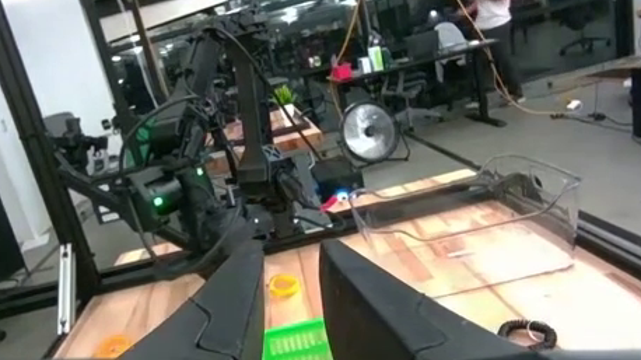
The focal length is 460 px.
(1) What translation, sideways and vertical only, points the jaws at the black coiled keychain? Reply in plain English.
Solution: 254 mm right and 235 mm down, then it's aligned.
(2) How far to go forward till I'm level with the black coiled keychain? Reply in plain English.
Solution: 283 mm ahead.
